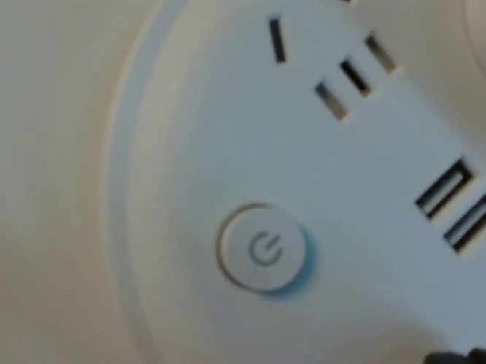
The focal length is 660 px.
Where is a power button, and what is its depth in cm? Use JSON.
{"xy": [263, 248], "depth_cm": 11.2}
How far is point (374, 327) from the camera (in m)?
0.119
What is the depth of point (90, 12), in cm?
13.5
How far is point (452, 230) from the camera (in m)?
0.121
